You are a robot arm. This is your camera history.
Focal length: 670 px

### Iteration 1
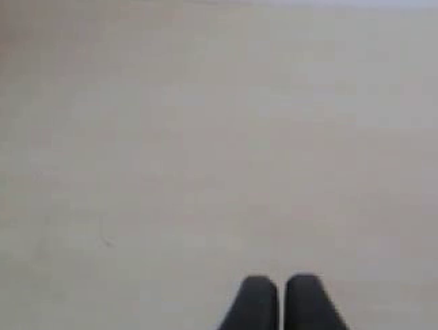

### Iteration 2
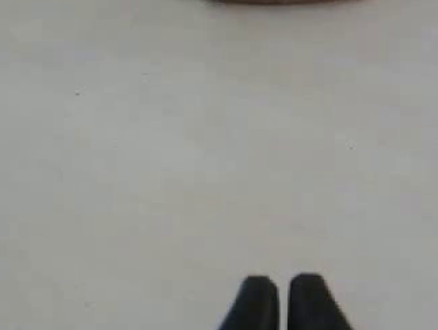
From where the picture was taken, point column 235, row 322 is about 9.6 cm away.
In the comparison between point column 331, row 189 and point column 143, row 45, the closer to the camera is point column 331, row 189.
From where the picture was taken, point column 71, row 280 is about 44.6 cm away.
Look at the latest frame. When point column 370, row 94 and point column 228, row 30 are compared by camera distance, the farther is point column 228, row 30.

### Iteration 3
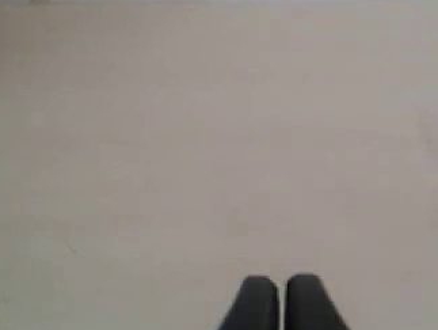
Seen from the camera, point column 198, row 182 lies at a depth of 44.2 cm.
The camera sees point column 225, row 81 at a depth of 54.7 cm.
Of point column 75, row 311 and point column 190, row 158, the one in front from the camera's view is point column 75, row 311.
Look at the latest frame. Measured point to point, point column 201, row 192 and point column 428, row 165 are 15.5 cm apart.
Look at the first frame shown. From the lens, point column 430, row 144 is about 47.0 cm away.
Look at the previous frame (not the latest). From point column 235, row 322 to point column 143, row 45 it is 51.7 cm.
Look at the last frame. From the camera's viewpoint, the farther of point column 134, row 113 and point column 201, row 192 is point column 134, row 113.
